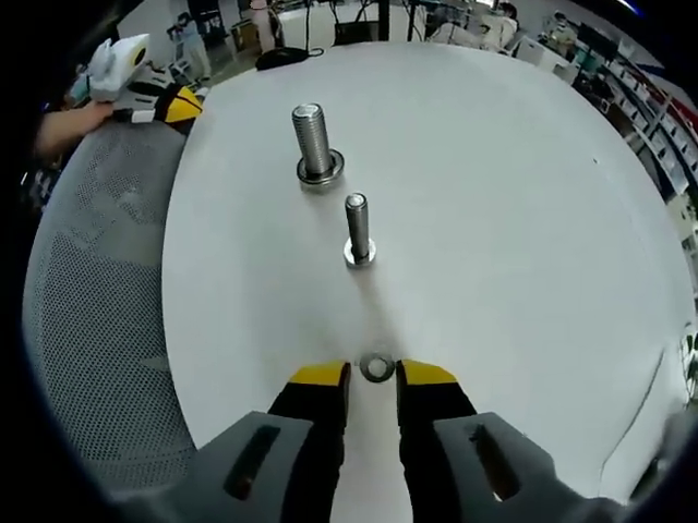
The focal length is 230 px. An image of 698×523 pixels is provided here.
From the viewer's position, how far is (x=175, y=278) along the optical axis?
14.3 cm

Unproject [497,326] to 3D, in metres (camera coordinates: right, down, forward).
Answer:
(0.085, 0.042, 0.124)

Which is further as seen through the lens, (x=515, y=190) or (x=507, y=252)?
(x=515, y=190)

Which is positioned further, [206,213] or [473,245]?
[206,213]

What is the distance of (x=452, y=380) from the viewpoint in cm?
8.2

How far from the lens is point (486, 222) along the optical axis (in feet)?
0.50

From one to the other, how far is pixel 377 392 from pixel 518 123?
0.34 meters

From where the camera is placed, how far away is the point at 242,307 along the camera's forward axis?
134 millimetres

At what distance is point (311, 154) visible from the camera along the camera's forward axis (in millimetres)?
138

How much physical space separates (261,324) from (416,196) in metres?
0.14

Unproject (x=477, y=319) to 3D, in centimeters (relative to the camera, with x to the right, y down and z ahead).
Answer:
(7.0, 3.6, 12.6)

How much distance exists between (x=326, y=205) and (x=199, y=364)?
14.9cm

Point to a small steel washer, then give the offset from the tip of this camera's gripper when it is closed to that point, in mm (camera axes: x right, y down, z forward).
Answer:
[377, 367], offset (-3, 4, -9)

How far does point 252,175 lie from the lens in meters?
0.18

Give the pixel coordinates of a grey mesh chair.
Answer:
(98,305)

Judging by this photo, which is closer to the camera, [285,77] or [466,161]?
[466,161]

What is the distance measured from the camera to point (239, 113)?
23.4 centimetres

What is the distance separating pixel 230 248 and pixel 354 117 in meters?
0.18

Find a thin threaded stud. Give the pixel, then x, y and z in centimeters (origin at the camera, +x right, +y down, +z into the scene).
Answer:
(358,227), at (-0.2, -1.5, 10.3)

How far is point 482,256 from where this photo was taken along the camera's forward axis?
0.14 meters

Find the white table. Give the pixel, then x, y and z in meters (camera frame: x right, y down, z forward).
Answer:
(491, 218), at (0.097, -0.032, 0.154)

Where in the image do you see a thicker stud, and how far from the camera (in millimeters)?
(312,136), 125 millimeters
